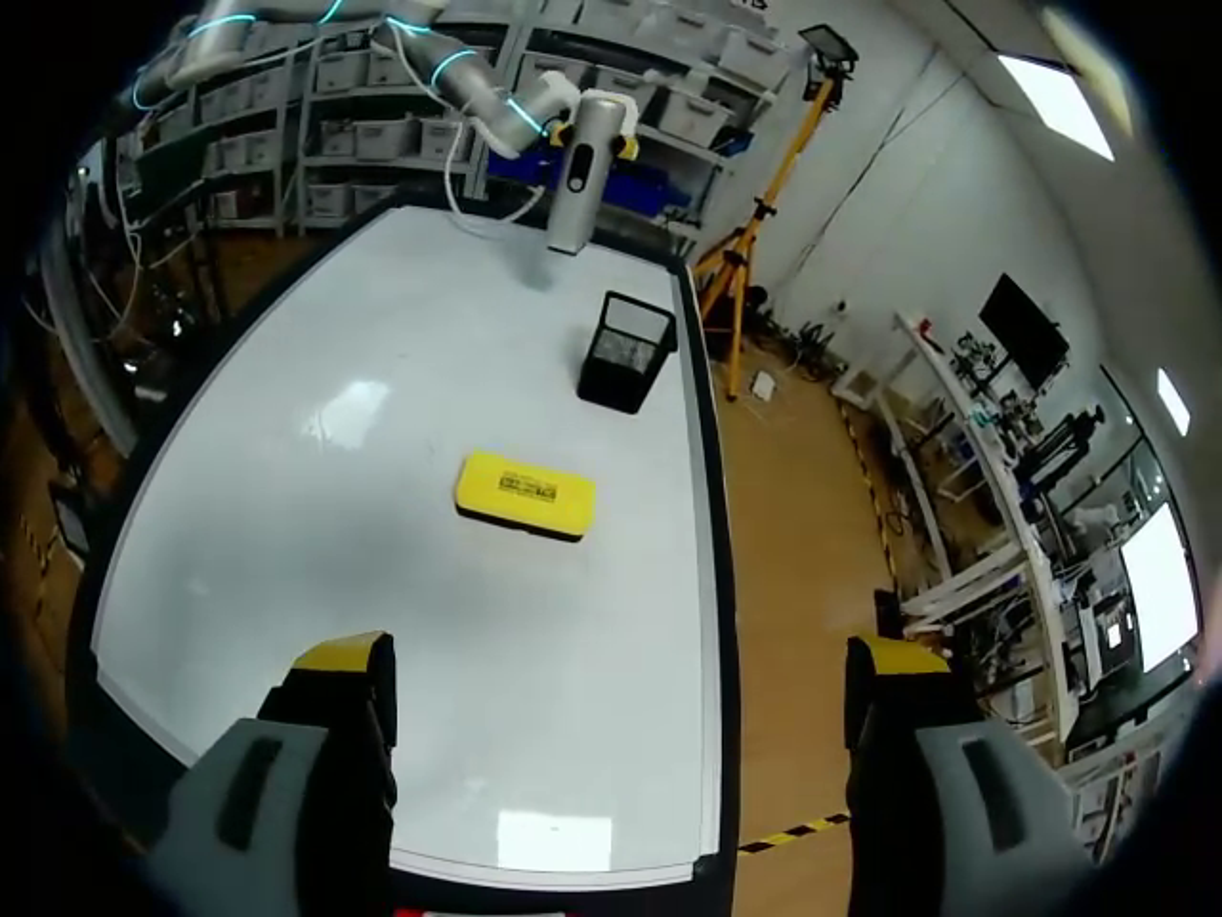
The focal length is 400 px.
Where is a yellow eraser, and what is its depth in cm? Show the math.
Position in the image: (503, 491)
Opposite edges: (458, 479), (593, 513)
Span in pixels = sqrt((593 - 458)^2 + (513 - 479)^2) = 139 px
Physical span ≈ 11.1 cm
Depth = focal length * physical span / span in pixels = 400 * 11.1 / 139 = 31.9 cm
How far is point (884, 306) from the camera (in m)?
2.369
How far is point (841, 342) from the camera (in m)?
2.676
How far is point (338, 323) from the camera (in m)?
0.374
